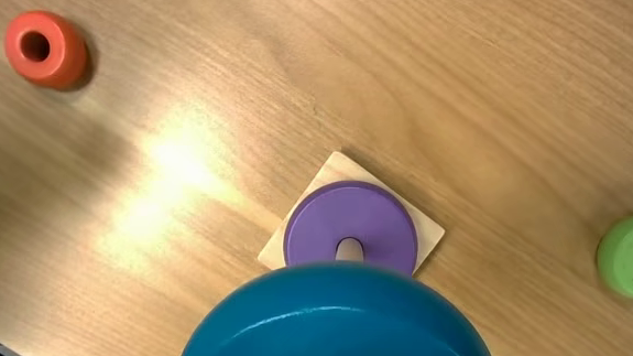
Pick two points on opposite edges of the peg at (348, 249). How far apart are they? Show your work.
Physical size ≈ 1.4 cm
Edge pixels: (336, 249), (363, 250)
Size in the image = √((363 - 336)² + (250 - 249)²) = 27 px
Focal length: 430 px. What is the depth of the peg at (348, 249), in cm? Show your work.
Distance from the camera = focal length × physical size / size in the image = 430 × 1.4 / 27 = 22.3 cm
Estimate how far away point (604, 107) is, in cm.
26.4
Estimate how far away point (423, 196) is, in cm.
27.6
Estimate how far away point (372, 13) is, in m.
0.259
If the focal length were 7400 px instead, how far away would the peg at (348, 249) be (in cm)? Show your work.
Distance from the camera = focal length × physical size / size in the image = 7400 × 1.4 / 27 = 383.7 cm
